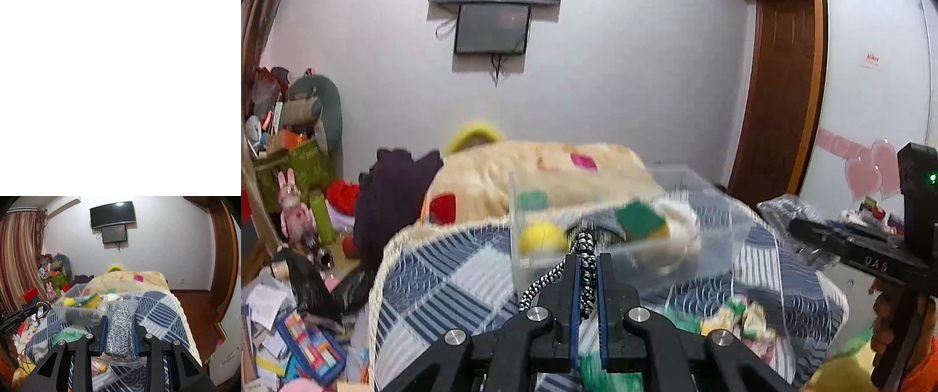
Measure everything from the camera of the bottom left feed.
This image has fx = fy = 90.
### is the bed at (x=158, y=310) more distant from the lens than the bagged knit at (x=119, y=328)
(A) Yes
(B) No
A

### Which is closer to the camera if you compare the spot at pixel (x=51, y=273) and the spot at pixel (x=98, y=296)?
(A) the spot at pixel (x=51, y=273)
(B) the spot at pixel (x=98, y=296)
B

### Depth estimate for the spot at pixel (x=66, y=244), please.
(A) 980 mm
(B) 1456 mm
B

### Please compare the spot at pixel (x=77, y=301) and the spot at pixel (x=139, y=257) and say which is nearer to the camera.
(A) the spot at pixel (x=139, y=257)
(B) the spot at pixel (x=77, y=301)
B

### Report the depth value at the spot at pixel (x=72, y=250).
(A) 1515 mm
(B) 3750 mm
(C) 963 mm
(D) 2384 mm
A

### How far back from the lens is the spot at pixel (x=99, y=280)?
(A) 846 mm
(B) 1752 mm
A

